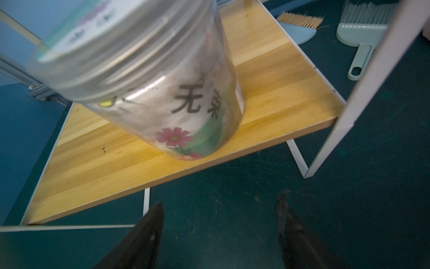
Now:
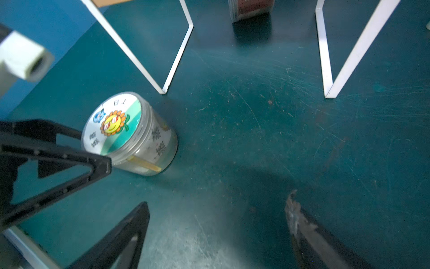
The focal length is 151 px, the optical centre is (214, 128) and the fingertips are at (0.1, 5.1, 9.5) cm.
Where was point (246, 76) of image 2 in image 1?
[223, 172]
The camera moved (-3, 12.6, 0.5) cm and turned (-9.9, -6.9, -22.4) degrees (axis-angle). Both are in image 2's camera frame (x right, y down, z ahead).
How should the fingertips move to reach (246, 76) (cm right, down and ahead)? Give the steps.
In image 1: (223, 172)
Lens distortion: small, but non-square pixels can throw off triangulation
Depth: about 28.0 cm
Right of the camera: about 5.9 cm
Down from the camera: about -8.9 cm
Offset = (right, down, depth) - fingertips = (5.9, -8.9, 28.0) - (0.1, 5.1, 9.5) = (5.8, -14.0, 18.5) cm
Between the fingers? no
